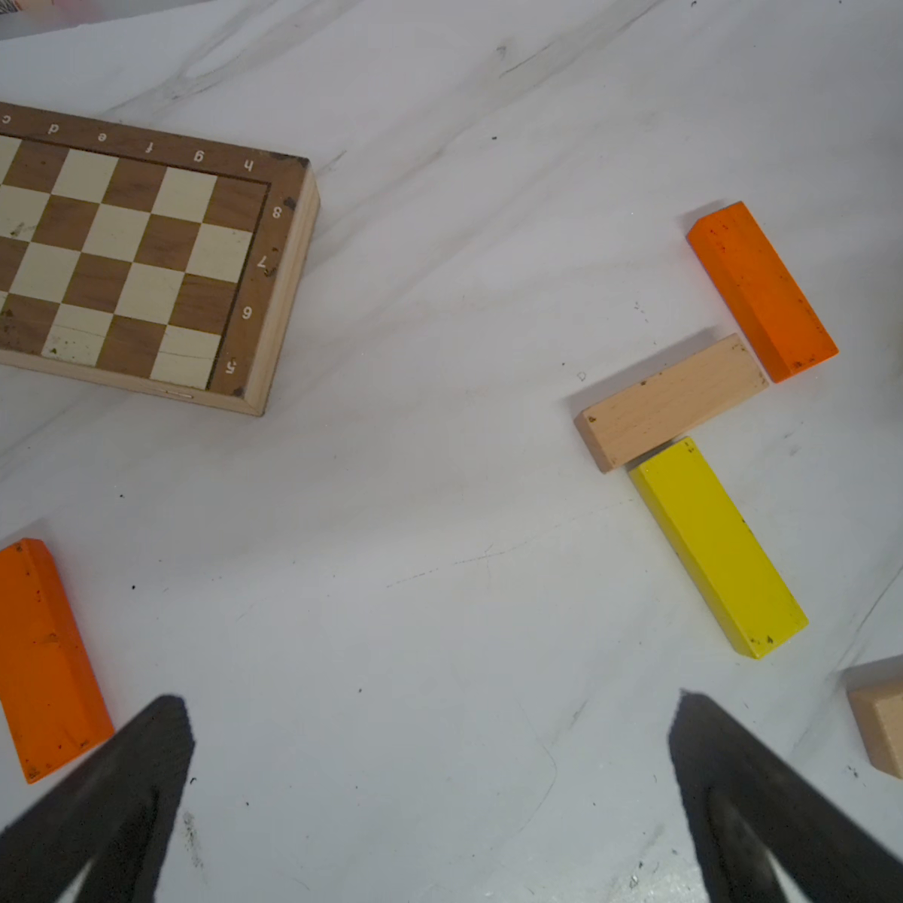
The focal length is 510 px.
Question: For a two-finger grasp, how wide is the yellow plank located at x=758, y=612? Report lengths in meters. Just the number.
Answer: 0.032

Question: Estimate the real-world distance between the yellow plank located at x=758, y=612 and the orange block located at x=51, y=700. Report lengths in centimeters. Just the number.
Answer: 29.7

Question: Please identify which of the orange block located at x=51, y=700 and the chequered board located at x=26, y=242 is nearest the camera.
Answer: orange block

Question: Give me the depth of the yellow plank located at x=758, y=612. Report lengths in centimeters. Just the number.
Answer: 21.7

